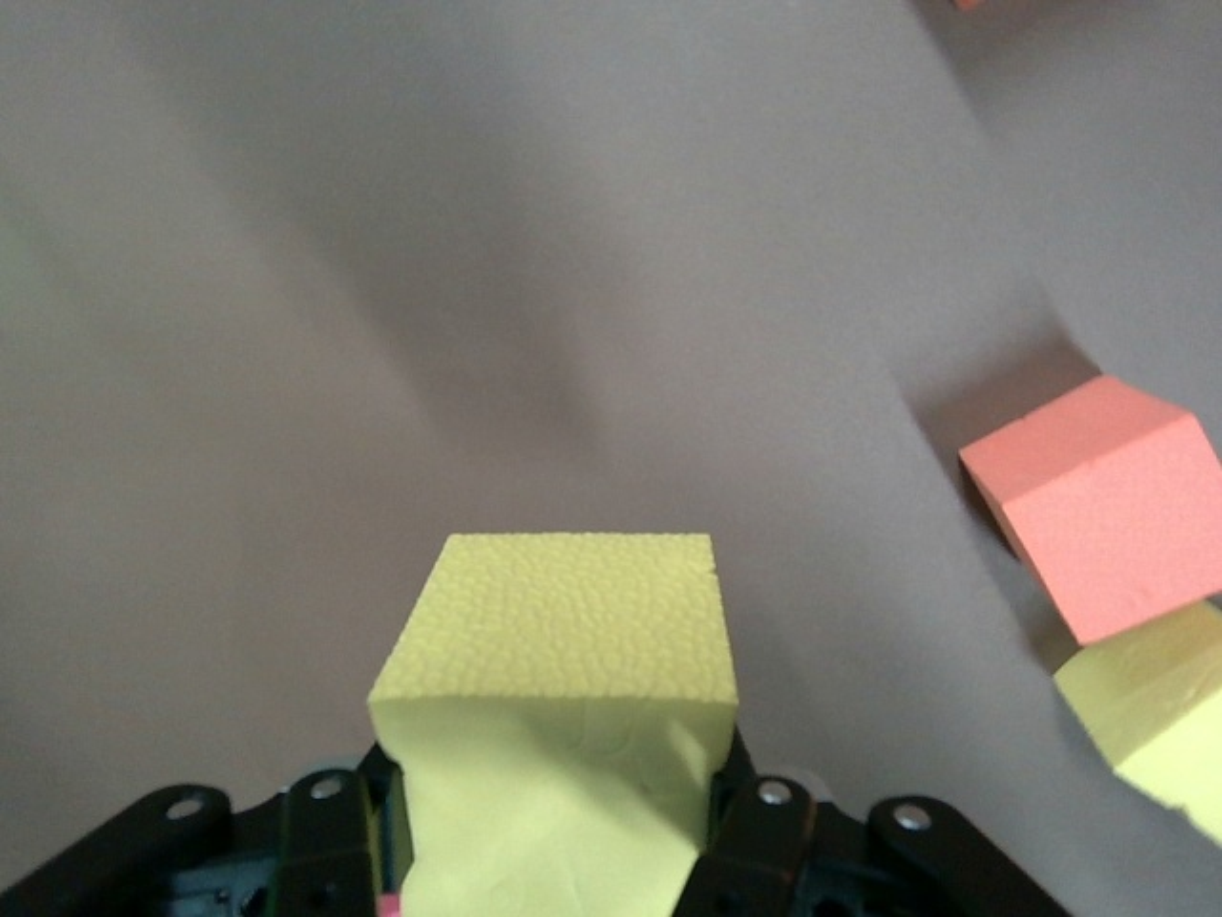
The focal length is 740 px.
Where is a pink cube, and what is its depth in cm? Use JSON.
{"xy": [1100, 486], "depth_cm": 23.0}
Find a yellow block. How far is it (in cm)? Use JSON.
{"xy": [554, 702], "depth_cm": 11.7}
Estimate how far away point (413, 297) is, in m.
0.310
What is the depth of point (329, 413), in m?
0.334
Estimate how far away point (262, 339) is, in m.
0.327
